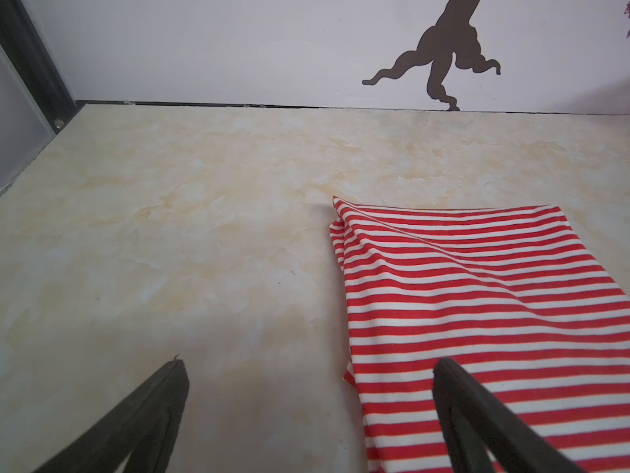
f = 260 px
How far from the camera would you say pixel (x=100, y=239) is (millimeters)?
217 millimeters
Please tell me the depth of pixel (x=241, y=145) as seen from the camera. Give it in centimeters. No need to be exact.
33 centimeters
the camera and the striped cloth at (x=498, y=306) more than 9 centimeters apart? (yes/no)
Yes
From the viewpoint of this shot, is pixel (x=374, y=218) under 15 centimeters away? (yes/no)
No
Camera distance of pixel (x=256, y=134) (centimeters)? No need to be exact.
35 centimeters
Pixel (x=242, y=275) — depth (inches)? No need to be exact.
8 inches
